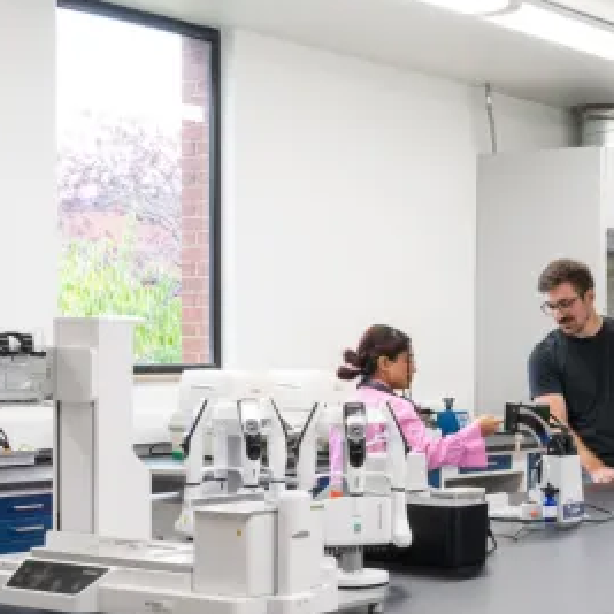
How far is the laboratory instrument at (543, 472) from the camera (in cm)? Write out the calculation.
Opposite edges: (535, 403), (535, 523)
Real size: about 30.1 cm
Size in the image = 523 - 403 = 120 px
Focal length: about 1570 px
Distance from the camera = focal length * real size / size in the image = 1570 * 30.1 / 120 = 393.8 cm
